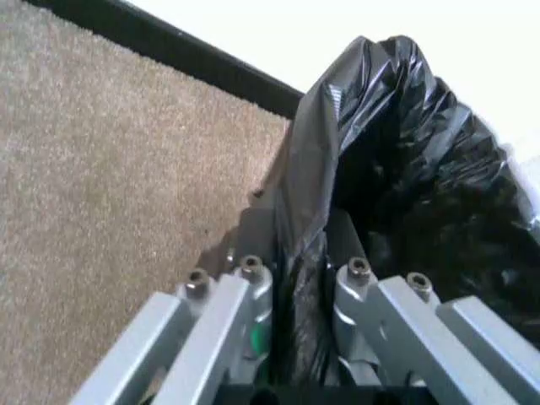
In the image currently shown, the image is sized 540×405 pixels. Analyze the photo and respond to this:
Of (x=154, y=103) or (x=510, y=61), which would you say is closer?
(x=154, y=103)

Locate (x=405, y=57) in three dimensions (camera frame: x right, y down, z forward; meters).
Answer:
(0.074, -0.060, 0.145)

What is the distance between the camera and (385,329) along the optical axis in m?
0.08

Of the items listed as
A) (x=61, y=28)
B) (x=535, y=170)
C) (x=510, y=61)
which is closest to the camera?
(x=61, y=28)

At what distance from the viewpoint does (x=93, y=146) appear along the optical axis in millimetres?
326

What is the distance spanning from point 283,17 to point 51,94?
1.013 ft

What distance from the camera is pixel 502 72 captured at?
52.2cm

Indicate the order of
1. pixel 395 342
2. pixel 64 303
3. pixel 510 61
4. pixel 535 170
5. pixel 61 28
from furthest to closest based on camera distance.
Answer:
pixel 535 170 > pixel 510 61 > pixel 61 28 > pixel 64 303 > pixel 395 342

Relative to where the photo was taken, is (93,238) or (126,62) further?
(126,62)

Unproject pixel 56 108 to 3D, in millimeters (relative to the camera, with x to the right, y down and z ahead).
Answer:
(-249, -87, 316)

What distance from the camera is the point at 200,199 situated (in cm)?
37.7

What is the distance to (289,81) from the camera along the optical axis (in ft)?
1.57

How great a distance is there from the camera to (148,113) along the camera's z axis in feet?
1.23

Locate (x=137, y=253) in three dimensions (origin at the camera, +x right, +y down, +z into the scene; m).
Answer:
(-0.151, 0.041, 0.314)

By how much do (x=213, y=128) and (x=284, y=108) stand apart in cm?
15.4

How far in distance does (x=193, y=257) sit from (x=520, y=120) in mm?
783

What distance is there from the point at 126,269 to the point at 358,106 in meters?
0.28

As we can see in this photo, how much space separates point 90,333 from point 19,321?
5.7 centimetres

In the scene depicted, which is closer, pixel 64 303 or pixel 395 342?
pixel 395 342

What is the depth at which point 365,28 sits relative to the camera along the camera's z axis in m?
0.42

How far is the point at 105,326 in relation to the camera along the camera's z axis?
274 millimetres

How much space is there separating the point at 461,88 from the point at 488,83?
5.2cm

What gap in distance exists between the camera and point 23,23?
31.8 cm
